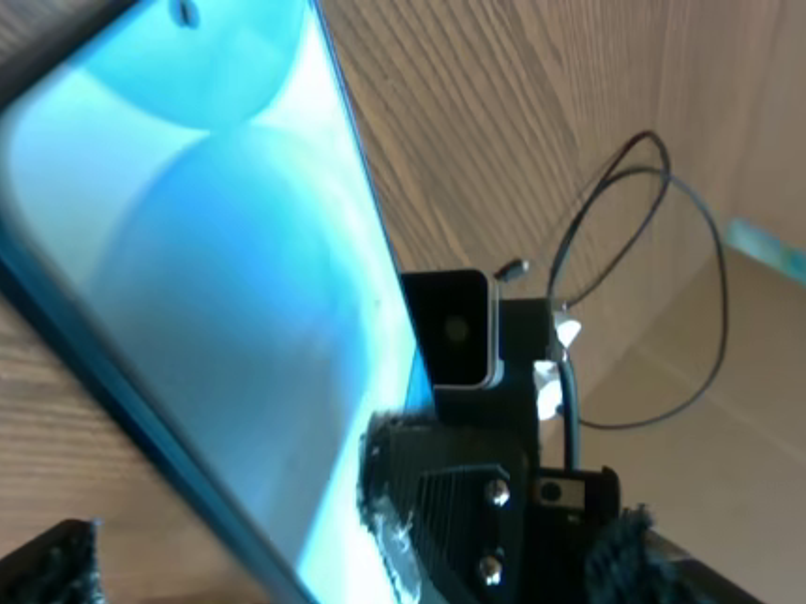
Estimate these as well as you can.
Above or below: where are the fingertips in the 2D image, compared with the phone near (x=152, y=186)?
below
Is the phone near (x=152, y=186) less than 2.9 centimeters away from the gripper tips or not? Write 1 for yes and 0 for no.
0
